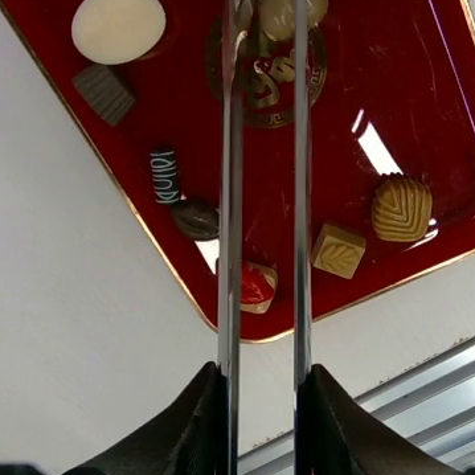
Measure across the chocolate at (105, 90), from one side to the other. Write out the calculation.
True size ≈ 1.8 cm
Edge pixels: (90, 106), (120, 76)
Size in pixels = √((120 − 90)² + (106 − 76)²) = 42 px
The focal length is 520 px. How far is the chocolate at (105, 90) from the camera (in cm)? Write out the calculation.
Distance = focal length × true size ÷ size in pixels = 520 × 1.8 ÷ 42 = 22.3 cm
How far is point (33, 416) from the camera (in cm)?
33.7
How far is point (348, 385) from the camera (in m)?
0.31
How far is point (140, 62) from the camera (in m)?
0.23
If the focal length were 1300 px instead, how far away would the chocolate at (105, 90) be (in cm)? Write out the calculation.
Distance = focal length × true size ÷ size in pixels = 1300 × 1.8 ÷ 42 = 55.7 cm
